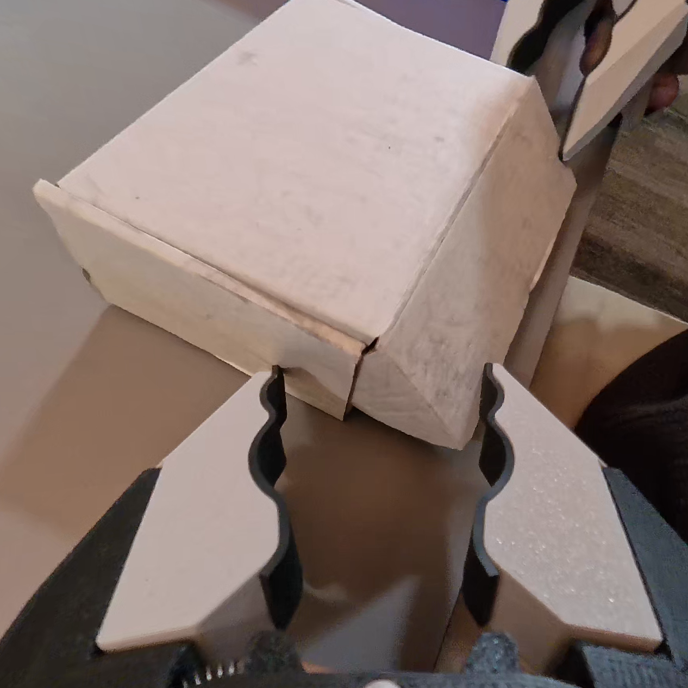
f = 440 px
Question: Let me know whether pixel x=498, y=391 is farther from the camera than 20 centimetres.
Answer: no

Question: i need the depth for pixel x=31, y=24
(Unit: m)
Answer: around 0.272 metres

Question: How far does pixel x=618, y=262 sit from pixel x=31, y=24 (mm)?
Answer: around 1413 millimetres

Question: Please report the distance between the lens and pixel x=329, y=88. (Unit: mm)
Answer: around 177 millimetres

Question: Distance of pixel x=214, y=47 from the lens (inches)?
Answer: around 11.2 inches

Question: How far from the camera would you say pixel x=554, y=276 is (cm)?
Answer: around 22.1 centimetres

